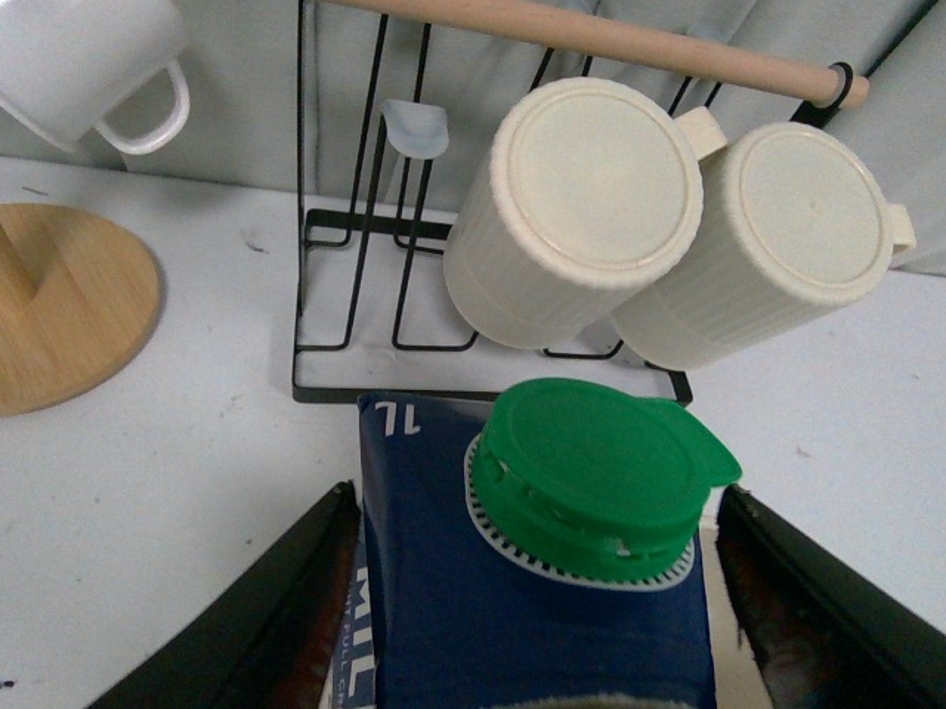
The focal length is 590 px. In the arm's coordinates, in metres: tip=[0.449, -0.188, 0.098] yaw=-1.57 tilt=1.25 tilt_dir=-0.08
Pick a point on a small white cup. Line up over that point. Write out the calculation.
Small white cup: pixel (82, 67)
Going straight down, the gripper lands at: (524, 487)
Gap right in the image: about -0.141 m
Gap up in the image: about 0.155 m
Image right, in the arm's axes = (cos(yaw), sin(yaw)) = (cos(-1.57), sin(-1.57)) = (0.001, -1.000)
Image up, in the arm's axes = (-sin(yaw), cos(yaw)) = (1.000, 0.001)
Move = gap right * image right + gap up * image up = -0.141 * (0.001, -1.000) + 0.155 * (1.000, 0.001) = (0.155, 0.141) m
New position = tip + move = (0.449, -0.188) + (0.155, 0.141) = (0.604, -0.047) m
Length of the move = sqrt(0.155^2 + 0.141^2) = 0.210 m
Lined up before the move (within 0.02 m)? 0.210 >= 0.02, so no
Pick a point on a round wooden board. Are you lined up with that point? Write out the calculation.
Round wooden board: pixel (59, 303)
Going straight down, the gripper lands at: (524, 487)
Gap right in the image: about -0.171 m
Gap up in the image: about 0.149 m
Image right, in the arm's axes = (cos(yaw), sin(yaw)) = (cos(-1.57), sin(-1.57)) = (0.001, -1.000)
Image up, in the arm's axes = (-sin(yaw), cos(yaw)) = (1.000, 0.001)
Move = gap right * image right + gap up * image up = -0.171 * (0.001, -1.000) + 0.149 * (1.000, 0.001) = (0.149, 0.171) m
New position = tip + move = (0.449, -0.188) + (0.149, 0.171) = (0.598, -0.017) m
Length of the move = sqrt(0.149^2 + 0.171^2) = 0.227 m
Lined up (within 0.02 m)? 0.227 >= 0.02, so no
